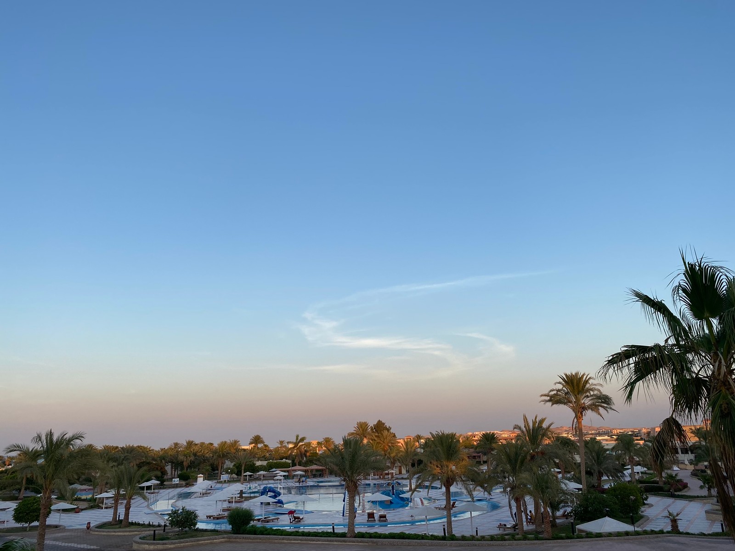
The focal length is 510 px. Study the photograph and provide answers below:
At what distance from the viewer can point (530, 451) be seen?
28.5 m

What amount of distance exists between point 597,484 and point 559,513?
9.73m

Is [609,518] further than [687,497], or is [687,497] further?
[687,497]

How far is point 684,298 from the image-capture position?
864 centimetres

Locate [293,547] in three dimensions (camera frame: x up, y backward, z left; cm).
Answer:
(-1272, -2370, 345)

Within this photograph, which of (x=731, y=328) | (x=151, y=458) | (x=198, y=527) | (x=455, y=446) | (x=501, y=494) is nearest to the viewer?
(x=731, y=328)

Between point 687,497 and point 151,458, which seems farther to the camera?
point 151,458

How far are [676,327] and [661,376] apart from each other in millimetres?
884

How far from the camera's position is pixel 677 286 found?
28.6 feet

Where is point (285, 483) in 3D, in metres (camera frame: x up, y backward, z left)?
(-28.75, -70.12, 11.28)

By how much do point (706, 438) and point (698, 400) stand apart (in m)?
0.68

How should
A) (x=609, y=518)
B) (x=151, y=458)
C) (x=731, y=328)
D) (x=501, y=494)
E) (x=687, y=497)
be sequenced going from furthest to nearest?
(x=151, y=458) > (x=501, y=494) > (x=687, y=497) > (x=609, y=518) > (x=731, y=328)

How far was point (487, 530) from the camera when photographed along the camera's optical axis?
97.0 ft

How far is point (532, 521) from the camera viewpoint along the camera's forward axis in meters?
31.0

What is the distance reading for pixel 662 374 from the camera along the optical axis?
28.4ft

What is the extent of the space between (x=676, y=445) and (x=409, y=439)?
59.6 metres

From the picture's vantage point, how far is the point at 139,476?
31609mm

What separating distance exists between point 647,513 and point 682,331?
30911 millimetres

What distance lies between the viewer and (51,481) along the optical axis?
22.9m

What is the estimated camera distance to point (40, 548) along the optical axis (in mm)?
21797

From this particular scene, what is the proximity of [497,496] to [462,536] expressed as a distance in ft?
105

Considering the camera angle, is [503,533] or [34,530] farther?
[34,530]

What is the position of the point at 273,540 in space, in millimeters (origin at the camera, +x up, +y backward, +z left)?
(-13349, -25516, 4727)
